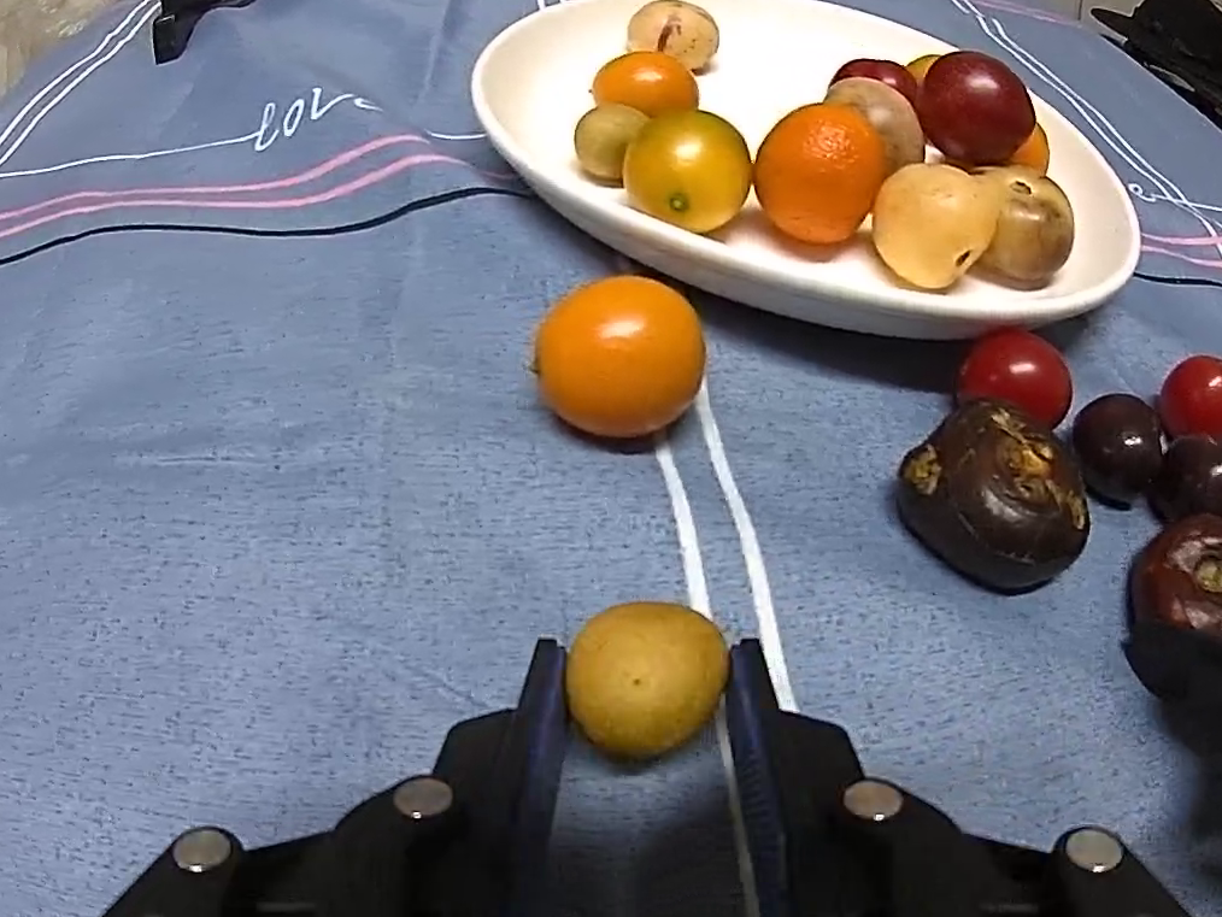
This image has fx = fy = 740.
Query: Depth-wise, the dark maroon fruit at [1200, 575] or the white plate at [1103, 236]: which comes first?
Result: The dark maroon fruit, by the look of it.
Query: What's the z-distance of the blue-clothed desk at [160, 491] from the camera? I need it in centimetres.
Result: 15.2 centimetres, roughly.
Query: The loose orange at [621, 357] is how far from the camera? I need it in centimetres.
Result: About 15.6 centimetres.
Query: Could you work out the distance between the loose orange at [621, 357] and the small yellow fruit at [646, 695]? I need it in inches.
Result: It's about 3.0 inches.
